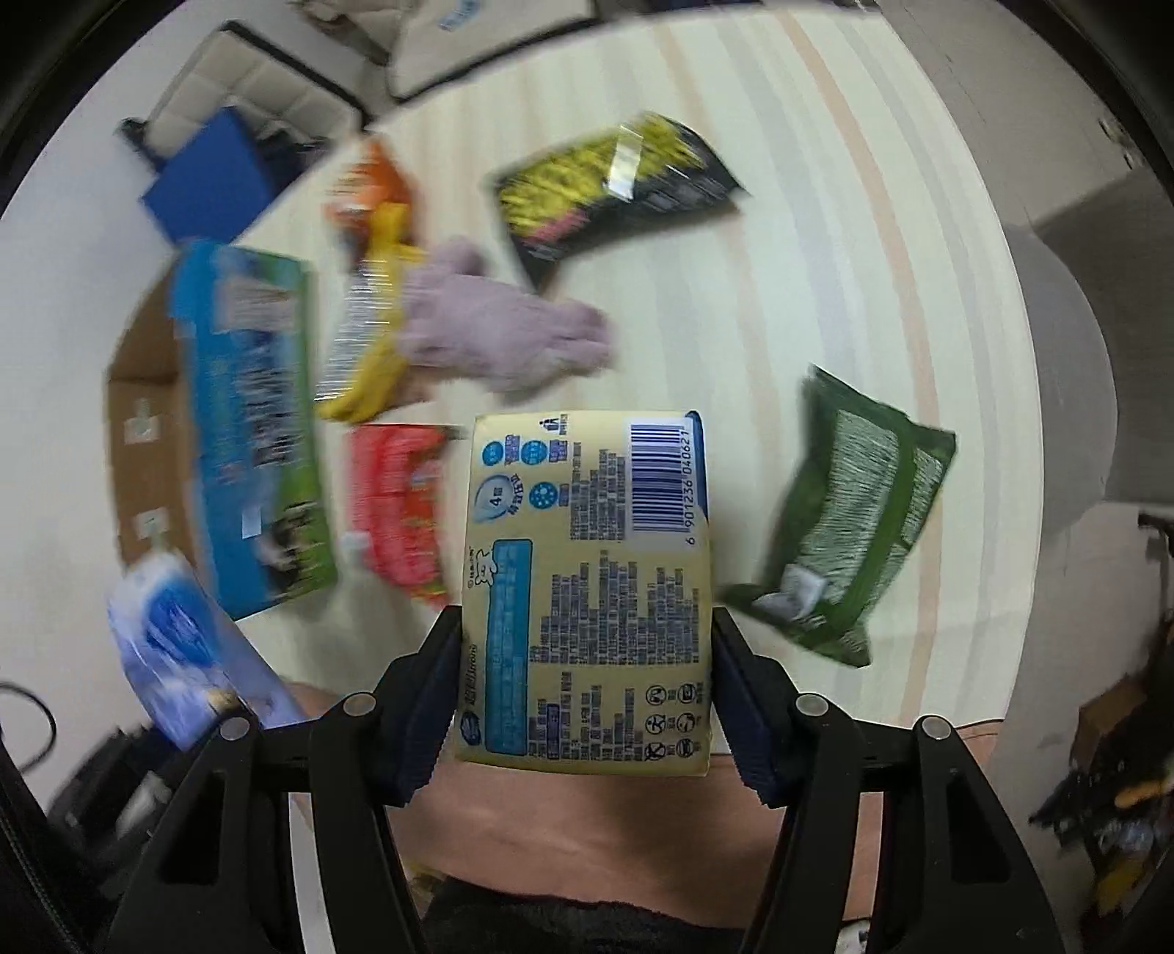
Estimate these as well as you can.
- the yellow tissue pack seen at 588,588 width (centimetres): 6.0
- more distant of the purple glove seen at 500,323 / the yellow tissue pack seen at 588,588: purple glove
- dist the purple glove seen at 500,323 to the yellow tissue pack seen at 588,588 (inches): 5.5
